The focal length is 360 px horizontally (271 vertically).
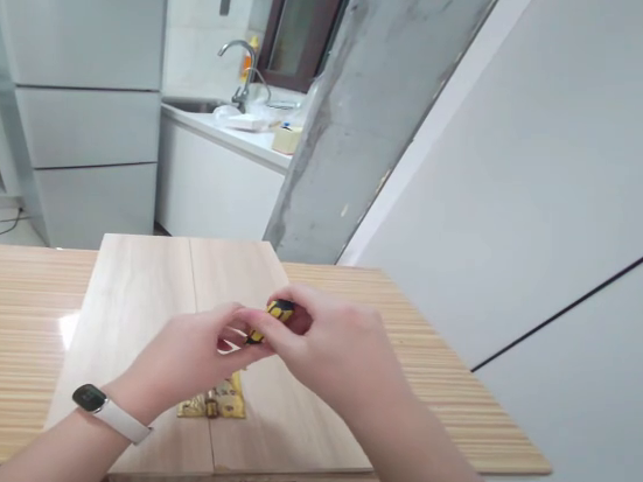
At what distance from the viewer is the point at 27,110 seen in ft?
3.687

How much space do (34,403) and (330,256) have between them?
71.8cm

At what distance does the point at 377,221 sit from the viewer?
2.769ft

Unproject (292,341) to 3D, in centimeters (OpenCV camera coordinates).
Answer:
(-1.8, 9.8, 26.9)

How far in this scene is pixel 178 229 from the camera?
189.8cm

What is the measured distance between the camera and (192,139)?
5.247ft

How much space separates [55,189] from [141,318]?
4.328ft

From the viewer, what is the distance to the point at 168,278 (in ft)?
1.806

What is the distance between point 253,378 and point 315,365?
0.200m

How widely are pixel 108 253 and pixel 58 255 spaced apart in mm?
85

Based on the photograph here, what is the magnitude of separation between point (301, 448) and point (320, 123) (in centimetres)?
78.9

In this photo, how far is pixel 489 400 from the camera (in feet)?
1.696

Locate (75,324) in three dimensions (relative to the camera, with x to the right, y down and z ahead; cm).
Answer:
(-30.9, 13.6, 39.3)

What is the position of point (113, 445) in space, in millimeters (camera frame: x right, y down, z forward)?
(-137, 189, 198)

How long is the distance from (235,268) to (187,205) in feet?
4.336

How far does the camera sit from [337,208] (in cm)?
86.7

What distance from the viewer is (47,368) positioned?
332mm

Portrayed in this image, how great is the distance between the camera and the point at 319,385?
0.807ft
